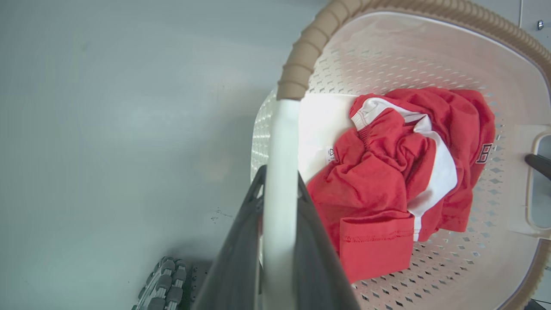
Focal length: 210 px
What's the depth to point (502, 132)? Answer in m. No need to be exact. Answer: Point (502, 132) sits about 0.21 m away.
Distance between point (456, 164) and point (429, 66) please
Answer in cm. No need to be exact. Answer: Just about 10 cm.
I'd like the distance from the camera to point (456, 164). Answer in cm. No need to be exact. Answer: Point (456, 164) sits about 20 cm away.
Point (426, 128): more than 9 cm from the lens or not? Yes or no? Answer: yes
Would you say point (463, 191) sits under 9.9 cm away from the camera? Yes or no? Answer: no
